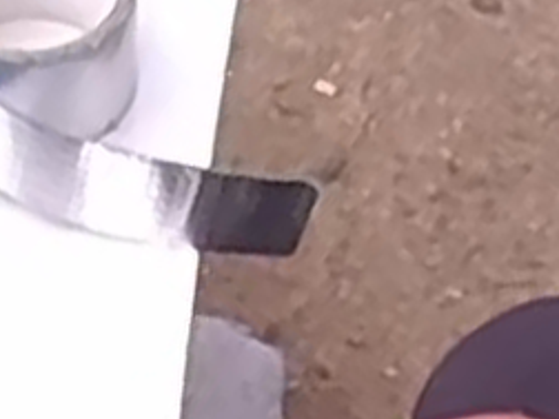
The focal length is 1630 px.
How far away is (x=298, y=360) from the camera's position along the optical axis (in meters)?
1.032

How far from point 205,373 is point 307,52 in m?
0.339

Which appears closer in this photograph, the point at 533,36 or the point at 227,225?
the point at 227,225

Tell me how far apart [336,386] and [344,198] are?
152 mm

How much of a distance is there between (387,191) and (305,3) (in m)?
0.203

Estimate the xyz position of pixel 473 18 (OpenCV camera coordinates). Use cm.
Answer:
(14.5, -14.4, 126.8)

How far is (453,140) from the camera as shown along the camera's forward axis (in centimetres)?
117.5

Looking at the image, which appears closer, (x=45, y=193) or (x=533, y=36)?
(x=45, y=193)

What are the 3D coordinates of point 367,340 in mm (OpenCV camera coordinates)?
(55, 83, 1045)

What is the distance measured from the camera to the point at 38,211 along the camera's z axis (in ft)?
2.043

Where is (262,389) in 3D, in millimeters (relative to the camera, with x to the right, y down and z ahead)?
(-10, 107, 974)

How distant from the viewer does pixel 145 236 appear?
621 mm

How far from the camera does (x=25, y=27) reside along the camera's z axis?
67.4 centimetres

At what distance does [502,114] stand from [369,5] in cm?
14.8

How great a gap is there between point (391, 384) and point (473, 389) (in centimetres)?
52.3

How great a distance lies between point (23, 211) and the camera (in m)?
0.623

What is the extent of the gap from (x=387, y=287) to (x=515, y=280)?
87mm

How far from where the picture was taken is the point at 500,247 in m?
1.109

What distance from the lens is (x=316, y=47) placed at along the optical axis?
122.9 centimetres

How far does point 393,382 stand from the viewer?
3.402 feet
